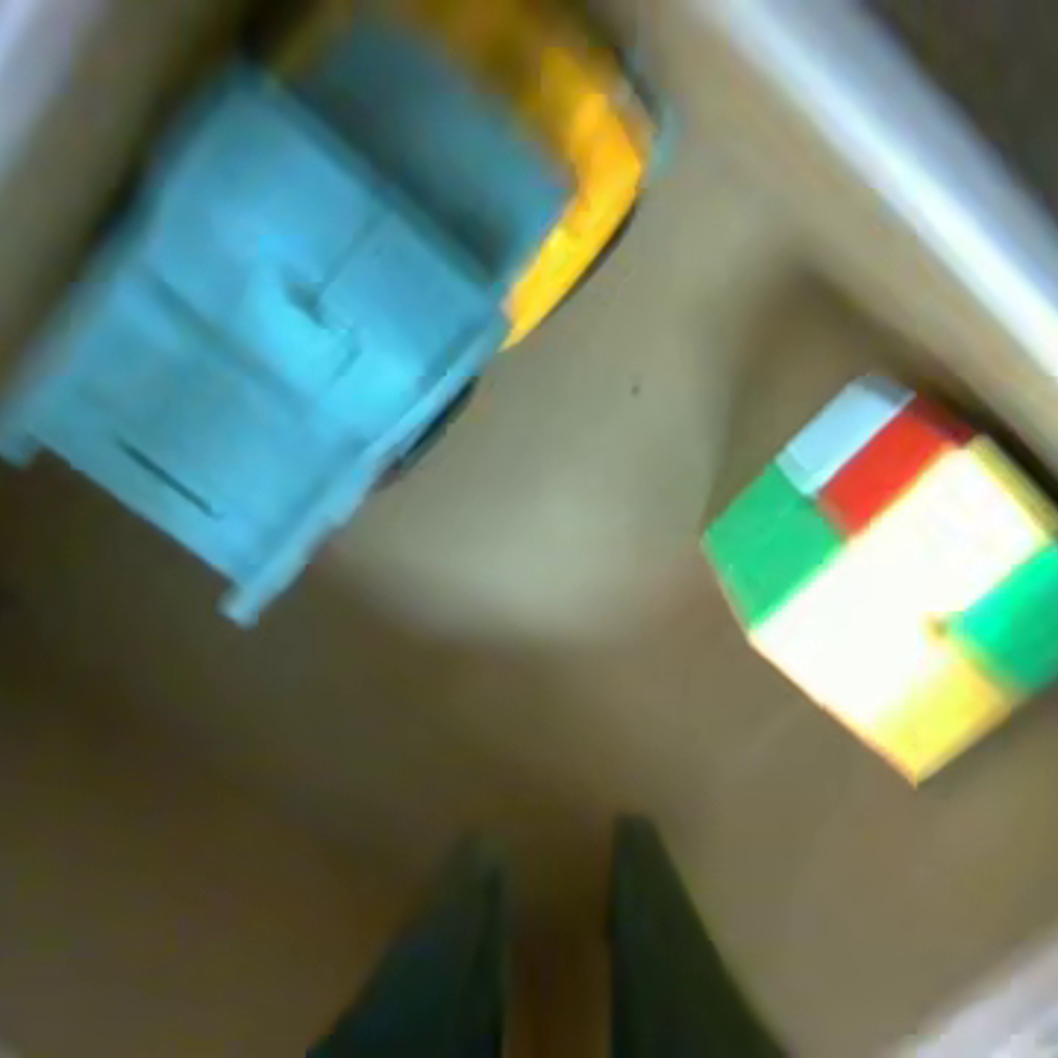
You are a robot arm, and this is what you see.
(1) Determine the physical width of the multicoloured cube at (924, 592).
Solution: Approx. 63mm
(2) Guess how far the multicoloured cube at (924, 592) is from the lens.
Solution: Approx. 163mm
